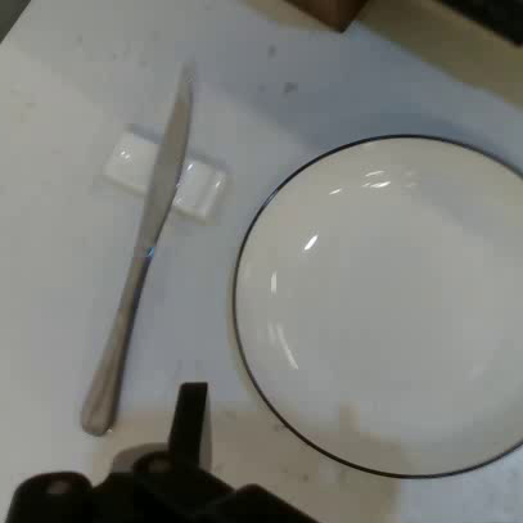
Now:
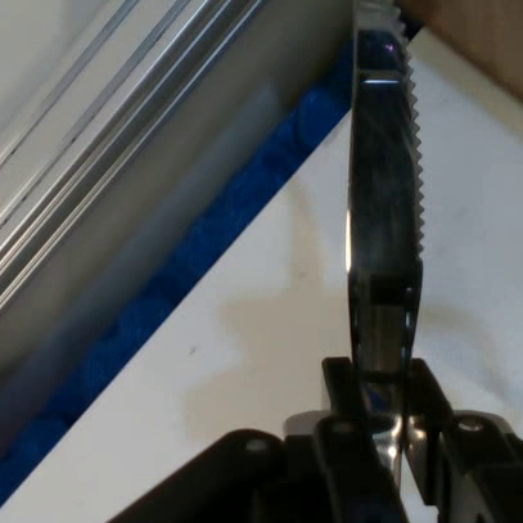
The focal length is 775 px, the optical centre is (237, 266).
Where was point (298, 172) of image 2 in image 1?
[21, 22]
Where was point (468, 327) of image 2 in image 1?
[171, 123]
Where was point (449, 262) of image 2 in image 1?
[151, 75]
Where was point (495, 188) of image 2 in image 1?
[180, 11]
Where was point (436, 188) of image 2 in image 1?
[135, 18]
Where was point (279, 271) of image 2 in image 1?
[12, 107]
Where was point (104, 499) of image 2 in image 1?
out of view
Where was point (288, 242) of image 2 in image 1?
[18, 81]
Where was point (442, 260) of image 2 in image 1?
[146, 74]
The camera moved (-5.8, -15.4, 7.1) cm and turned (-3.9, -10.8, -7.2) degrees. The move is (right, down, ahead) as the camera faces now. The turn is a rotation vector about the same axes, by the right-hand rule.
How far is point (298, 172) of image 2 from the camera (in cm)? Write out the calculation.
Same point in image 1: (21, 22)
Lens distortion: small
Without the rotation = (21, 22) rotated by (3.9, 10.8, 7.2) degrees = (204, -45)
Shift in y = -45 - 172 = -217 px
Pixels from centre = -45 - 266 = -311 px
Depth = (focal length × move down - pixels from centre × move ahead) / shift = (775 × (-15.4) - (-311) × 7.1) / (-217) = (-11935 - (-2208.1)) / (-217) = -9726.9 / (-217) = 44.8 cm
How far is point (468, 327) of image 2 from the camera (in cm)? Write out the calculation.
Same point in image 1: (171, 123)
Lens distortion: small
Without the rotation = (171, 123) rotated by (3.9, 10.8, 7.2) degrees = (340, 69)
Shift in y = 69 - 327 = -258 px
Pixels from centre = 69 - 266 = -197 px
Depth = (focal length × move down - pixels from centre × move ahead) / shift = (775 × (-15.4) - (-197) × 7.1) / (-258) = (-11935 - (-1398.7)) / (-258) = -10536.3 / (-258) = 40.8 cm
